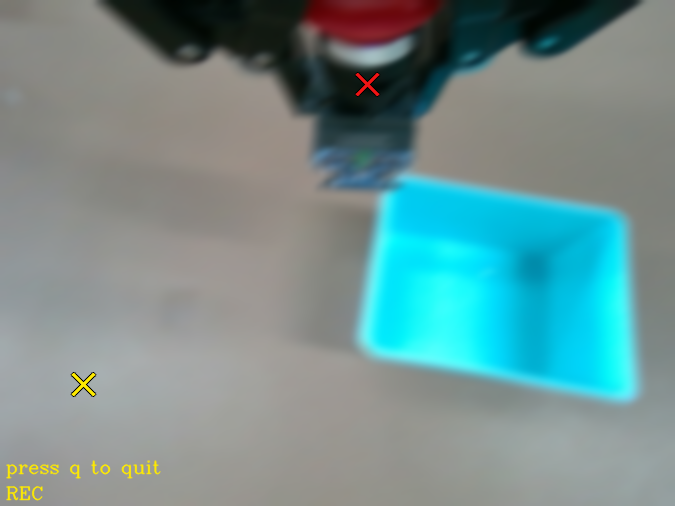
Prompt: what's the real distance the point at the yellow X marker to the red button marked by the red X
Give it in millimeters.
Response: about 272 millimeters

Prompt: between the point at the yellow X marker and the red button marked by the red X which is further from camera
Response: the point at the yellow X marker

